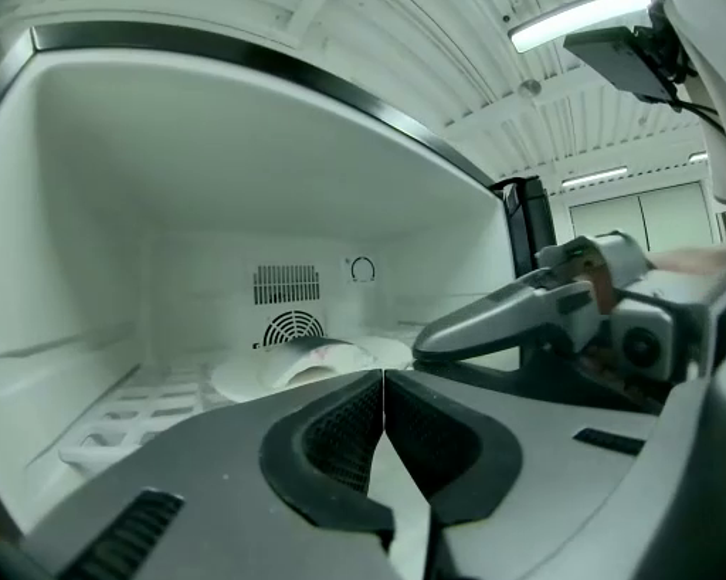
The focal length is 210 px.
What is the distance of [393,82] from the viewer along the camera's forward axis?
5.497 feet

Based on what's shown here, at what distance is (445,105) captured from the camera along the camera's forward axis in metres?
2.040

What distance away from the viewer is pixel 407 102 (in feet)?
6.136

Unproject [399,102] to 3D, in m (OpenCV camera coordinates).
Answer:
(0.356, -2.025, 1.802)

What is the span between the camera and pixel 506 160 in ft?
10.583

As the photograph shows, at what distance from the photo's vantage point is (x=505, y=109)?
1786 mm

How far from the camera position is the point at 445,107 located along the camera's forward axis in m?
2.068

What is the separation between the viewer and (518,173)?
12.003 feet

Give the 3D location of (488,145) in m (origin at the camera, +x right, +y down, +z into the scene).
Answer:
(2.118, -2.459, 2.808)

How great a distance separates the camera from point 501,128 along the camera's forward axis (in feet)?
7.710

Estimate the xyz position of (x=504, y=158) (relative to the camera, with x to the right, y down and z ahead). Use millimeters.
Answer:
(2678, -2506, 3132)

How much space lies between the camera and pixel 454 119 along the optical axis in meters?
2.287
